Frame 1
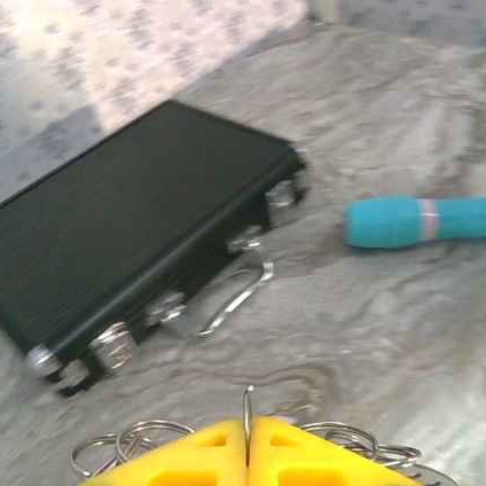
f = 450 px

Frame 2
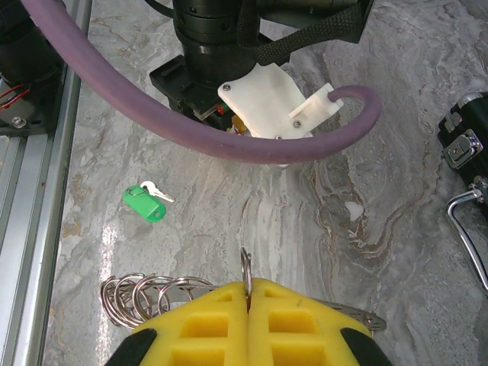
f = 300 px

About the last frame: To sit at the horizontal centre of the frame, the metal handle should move left.
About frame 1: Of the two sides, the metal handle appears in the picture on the left.
